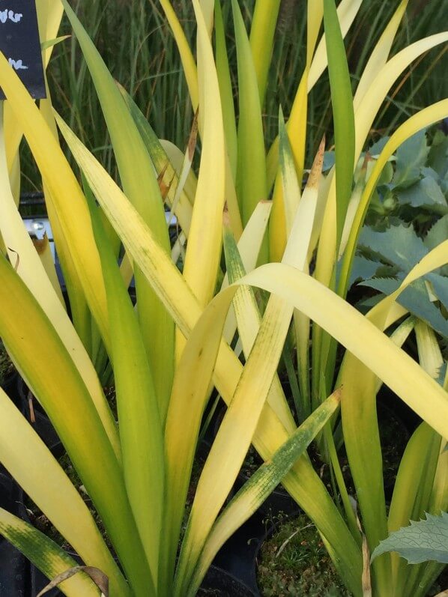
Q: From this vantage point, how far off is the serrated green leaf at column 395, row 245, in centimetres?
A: roughly 64.8 cm
